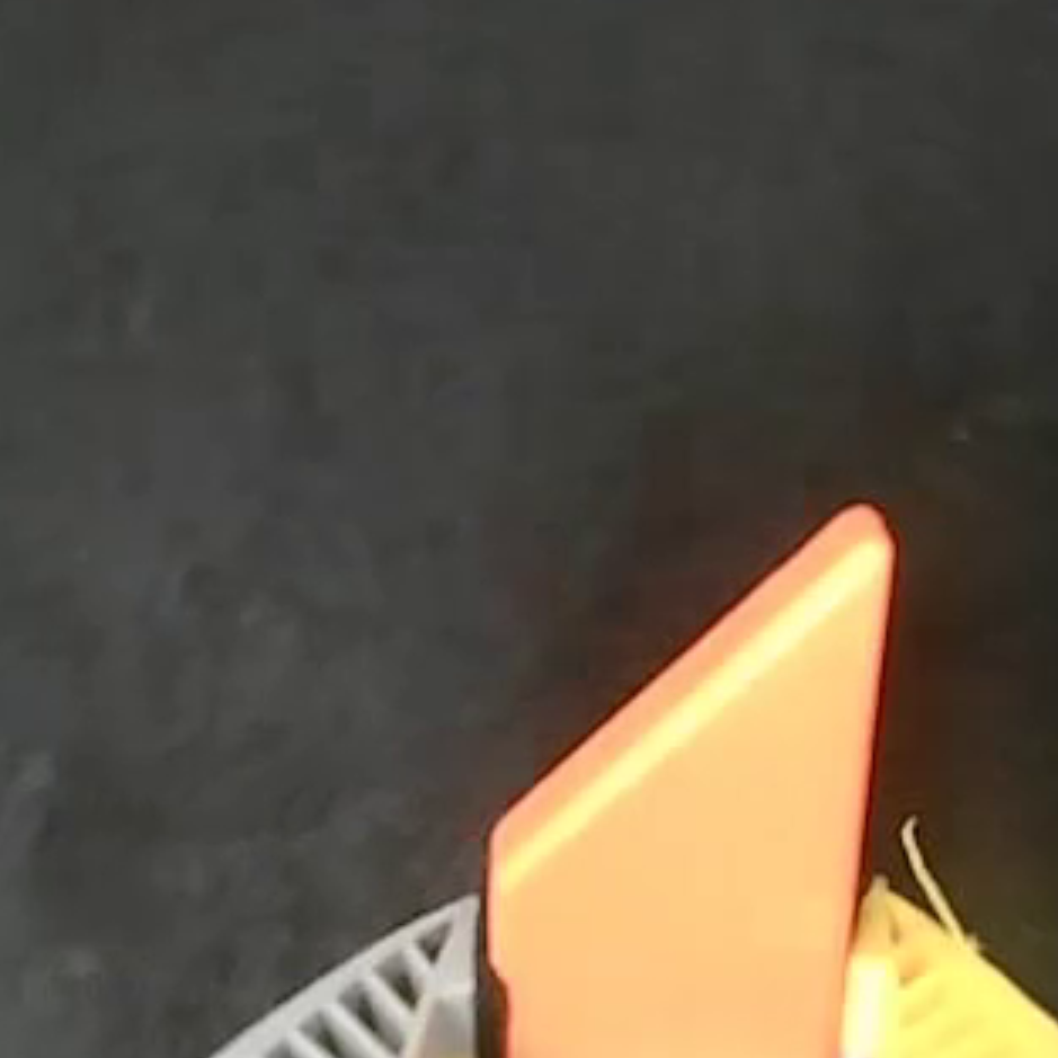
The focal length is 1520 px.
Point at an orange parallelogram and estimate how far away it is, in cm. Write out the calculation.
Pixel: (677, 877)
Opposite edges: (489, 929), (842, 966)
Apparent span = √((842 - 489)² + (966 - 929)²) = 355 px
Real span ≈ 2.8 cm
Depth = focal length × real span / apparent span = 1520 × 2.8 / 355 = 12.0 cm
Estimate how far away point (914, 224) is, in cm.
11.6
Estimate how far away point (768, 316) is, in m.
0.12
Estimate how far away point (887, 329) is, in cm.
11.8
